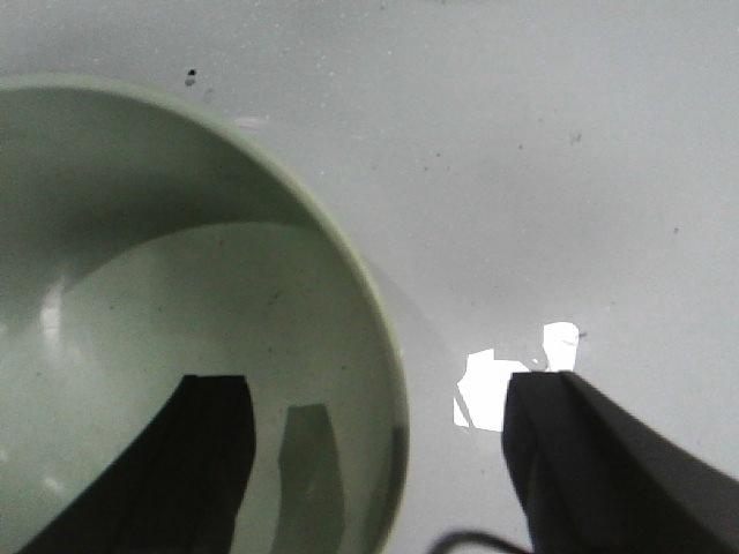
From where the picture was taken, the spot at pixel [216, 35] is about 0.16 m away.
From where the picture was taken, the spot at pixel [598, 164] is about 0.16 m away.
From where the picture was taken, the spot at pixel [492, 30] is about 0.16 m away.
From where the picture was taken, the spot at pixel [351, 402] is about 0.17 m away.
